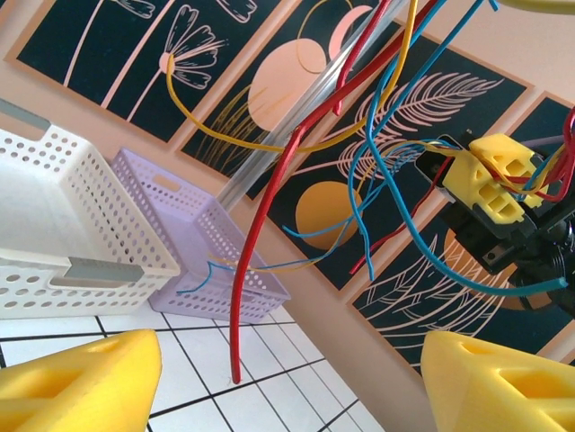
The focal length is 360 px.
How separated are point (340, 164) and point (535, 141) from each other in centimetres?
42.1

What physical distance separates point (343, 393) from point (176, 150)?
623mm

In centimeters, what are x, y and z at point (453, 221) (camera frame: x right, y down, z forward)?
(14.8, 0.3, 31.4)

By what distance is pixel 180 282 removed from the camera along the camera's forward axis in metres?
0.446

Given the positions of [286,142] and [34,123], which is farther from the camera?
[286,142]

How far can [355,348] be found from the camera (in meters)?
0.796

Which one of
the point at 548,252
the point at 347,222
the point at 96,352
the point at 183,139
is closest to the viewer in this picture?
the point at 96,352

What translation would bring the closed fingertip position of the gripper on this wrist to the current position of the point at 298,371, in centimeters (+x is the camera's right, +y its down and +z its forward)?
(2.1, 23.4, 52.6)

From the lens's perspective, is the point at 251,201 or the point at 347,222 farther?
the point at 251,201

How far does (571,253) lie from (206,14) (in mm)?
662

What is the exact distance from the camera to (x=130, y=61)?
61.6 cm

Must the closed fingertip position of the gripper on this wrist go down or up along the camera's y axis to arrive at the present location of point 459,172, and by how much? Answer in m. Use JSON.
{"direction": "up", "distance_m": 0.067}

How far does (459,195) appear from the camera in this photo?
0.262 metres

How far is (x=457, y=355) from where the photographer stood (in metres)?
0.077

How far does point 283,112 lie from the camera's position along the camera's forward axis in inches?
37.76

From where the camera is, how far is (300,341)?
734mm

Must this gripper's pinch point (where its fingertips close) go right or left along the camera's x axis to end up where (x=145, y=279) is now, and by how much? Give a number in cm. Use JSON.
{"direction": "left", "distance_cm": 15.2}

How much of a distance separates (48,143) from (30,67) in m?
0.134

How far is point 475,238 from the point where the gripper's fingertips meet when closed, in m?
0.261

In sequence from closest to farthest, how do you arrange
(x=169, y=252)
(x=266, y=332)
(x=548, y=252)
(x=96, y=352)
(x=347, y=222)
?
(x=96, y=352), (x=548, y=252), (x=169, y=252), (x=266, y=332), (x=347, y=222)

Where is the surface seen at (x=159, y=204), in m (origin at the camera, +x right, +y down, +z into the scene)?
(-0.264, -0.028, 0.742)

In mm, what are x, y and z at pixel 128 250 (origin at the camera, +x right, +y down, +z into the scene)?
(-204, 42, 460)

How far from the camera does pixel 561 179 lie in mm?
261

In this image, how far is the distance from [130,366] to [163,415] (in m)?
0.320

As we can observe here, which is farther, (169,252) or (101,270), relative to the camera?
(169,252)

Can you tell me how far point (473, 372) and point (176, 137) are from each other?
796 millimetres

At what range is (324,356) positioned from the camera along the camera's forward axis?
820 millimetres
